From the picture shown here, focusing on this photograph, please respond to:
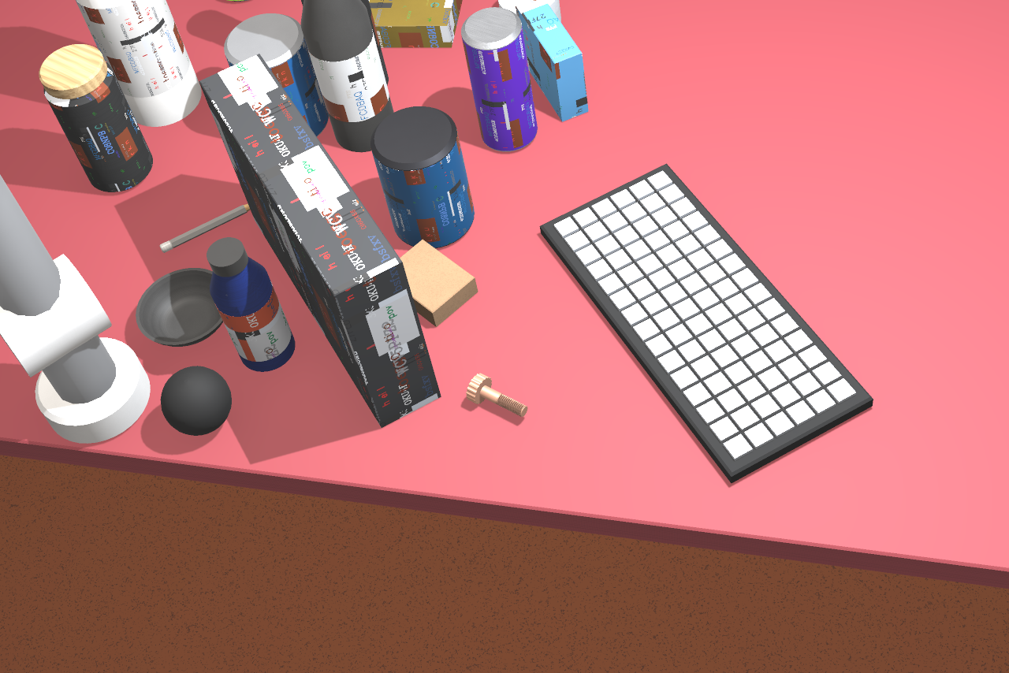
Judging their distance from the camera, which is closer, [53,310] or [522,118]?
[53,310]

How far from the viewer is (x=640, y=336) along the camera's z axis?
117.9 centimetres

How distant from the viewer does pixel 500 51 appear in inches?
48.87

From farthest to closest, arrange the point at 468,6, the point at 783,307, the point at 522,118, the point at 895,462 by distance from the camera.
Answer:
the point at 468,6, the point at 522,118, the point at 783,307, the point at 895,462

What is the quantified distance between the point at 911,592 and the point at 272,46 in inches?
42.39

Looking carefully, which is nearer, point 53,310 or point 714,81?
point 53,310

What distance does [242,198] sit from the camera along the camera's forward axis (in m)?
1.351

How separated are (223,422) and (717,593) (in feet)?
2.939

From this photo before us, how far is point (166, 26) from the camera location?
4.449 ft

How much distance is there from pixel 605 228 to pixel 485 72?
0.172 meters

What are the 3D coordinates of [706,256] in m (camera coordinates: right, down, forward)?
(0.170, -0.067, 1.219)

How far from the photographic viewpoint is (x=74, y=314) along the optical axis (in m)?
1.111

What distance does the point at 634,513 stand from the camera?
1.103m

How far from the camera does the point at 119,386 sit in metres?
1.193

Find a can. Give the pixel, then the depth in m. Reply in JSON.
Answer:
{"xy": [500, 78], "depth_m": 1.265}

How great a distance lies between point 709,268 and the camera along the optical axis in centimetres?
121.2

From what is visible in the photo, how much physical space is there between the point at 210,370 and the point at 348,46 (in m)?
0.312

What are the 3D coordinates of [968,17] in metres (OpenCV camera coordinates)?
(0.438, -0.301, 1.372)
